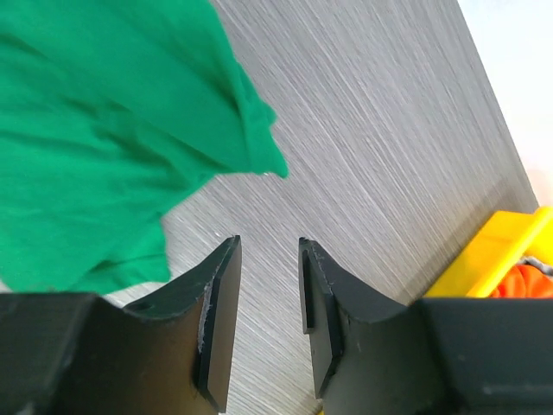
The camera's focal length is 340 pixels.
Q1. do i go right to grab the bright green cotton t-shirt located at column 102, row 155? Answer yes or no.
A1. no

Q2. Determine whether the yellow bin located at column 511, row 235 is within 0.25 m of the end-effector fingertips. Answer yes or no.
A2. no

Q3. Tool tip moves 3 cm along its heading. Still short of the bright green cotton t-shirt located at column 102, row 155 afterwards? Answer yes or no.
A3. yes

